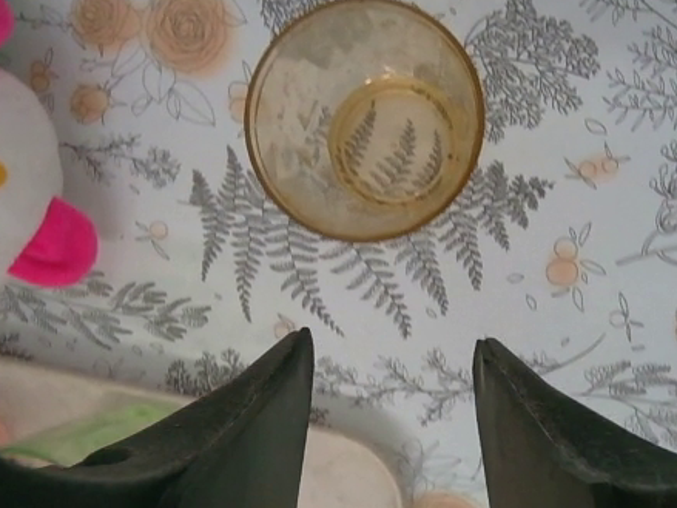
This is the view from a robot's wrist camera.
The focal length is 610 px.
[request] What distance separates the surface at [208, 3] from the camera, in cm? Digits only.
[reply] 27.4
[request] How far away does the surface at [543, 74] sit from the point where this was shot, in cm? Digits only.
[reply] 24.3
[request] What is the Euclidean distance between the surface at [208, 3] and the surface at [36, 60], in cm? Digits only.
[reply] 8.7
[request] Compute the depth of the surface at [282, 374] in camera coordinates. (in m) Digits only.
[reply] 0.114
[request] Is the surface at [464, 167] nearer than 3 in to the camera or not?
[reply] No
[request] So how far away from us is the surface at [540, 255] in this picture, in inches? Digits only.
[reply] 9.8
